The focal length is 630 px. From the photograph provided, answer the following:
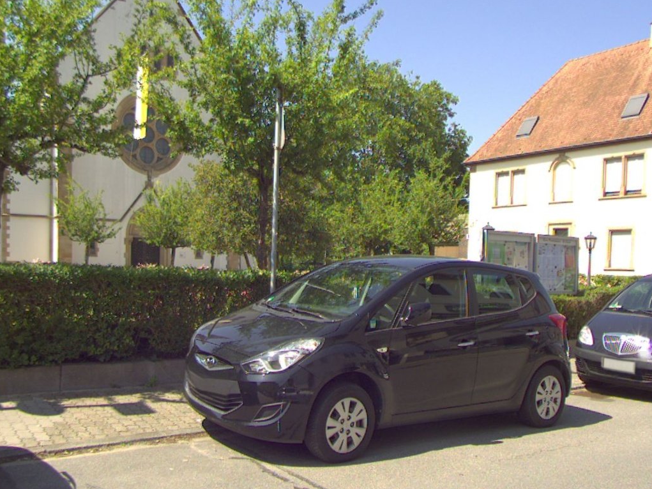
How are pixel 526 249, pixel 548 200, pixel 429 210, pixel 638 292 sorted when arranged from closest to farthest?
pixel 638 292, pixel 526 249, pixel 429 210, pixel 548 200

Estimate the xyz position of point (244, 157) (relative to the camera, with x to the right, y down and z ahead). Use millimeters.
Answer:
(-1198, -1209, 9124)

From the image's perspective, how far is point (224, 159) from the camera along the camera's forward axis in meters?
8.92

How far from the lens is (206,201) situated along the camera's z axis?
1856 cm

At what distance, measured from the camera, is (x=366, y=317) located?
514 cm

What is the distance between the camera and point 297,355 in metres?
4.61

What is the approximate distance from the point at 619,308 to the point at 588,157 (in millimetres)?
27047

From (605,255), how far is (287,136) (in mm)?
27993

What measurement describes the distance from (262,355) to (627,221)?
3144 centimetres

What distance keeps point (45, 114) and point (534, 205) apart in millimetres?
32996

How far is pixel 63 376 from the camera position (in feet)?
20.8

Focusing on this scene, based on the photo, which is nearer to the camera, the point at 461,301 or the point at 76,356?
the point at 461,301

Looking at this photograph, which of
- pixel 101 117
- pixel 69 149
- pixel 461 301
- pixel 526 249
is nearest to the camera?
pixel 461 301

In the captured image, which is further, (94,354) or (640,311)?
(640,311)

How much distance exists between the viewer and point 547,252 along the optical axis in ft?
40.3

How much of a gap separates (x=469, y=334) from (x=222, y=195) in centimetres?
1305

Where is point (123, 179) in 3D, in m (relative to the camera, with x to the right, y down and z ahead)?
(-12.42, -3.84, 37.61)

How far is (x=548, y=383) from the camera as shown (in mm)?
6537

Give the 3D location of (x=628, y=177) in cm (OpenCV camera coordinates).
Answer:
(1453, -304, 3252)

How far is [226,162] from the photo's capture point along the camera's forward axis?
829cm

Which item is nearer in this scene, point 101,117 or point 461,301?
point 461,301

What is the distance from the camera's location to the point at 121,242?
37.5 meters

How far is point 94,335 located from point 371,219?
63.9 ft
